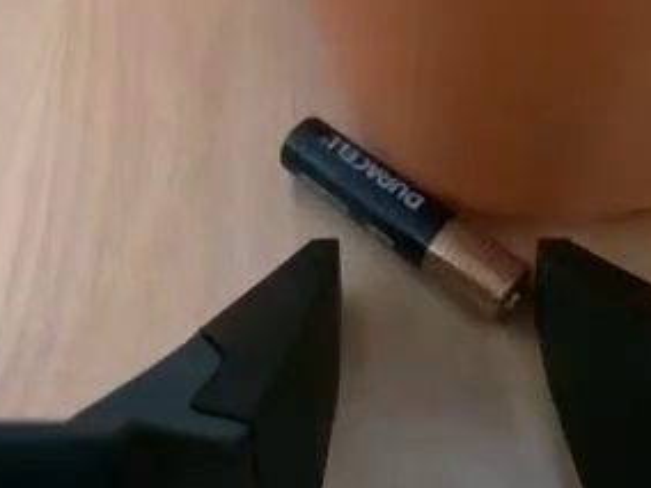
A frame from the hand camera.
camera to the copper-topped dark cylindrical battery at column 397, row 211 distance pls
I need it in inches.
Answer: 4.3 in.
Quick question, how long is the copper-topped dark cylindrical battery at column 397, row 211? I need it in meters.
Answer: 0.043 m.
